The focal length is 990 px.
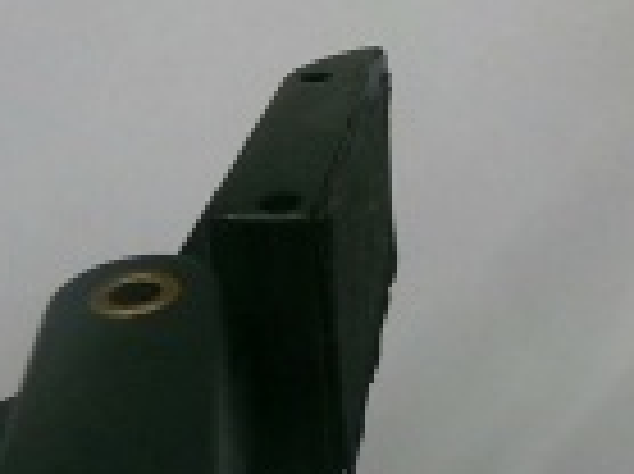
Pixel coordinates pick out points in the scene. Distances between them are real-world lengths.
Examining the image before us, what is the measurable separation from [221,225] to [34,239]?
0.10 m

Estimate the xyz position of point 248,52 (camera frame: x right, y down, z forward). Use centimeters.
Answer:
(-1.2, -3.5, 19.3)

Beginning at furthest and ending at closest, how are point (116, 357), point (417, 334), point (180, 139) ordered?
point (180, 139) → point (417, 334) → point (116, 357)

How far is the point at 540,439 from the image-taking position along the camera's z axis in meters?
0.15

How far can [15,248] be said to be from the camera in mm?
175

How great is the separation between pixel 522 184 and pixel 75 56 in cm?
8.6

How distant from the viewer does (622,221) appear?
0.558ft

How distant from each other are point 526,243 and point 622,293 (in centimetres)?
1.9

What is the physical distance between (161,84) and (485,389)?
0.08m

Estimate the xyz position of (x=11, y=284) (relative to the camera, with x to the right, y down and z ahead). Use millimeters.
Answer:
(-47, 7, 171)

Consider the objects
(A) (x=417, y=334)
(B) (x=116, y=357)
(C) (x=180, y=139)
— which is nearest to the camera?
(B) (x=116, y=357)

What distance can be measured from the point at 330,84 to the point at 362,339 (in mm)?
27

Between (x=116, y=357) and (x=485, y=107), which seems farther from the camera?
(x=485, y=107)

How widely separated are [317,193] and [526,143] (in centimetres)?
10.4

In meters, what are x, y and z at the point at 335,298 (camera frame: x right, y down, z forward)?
(0.002, 0.005, 0.085)

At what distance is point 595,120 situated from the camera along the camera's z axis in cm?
18.1

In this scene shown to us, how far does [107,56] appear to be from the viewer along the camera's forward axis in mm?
193

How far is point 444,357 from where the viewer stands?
160mm

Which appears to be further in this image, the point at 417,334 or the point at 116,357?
the point at 417,334

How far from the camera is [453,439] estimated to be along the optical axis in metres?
0.15

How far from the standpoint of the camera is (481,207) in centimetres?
17.3

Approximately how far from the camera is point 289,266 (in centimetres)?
8.2
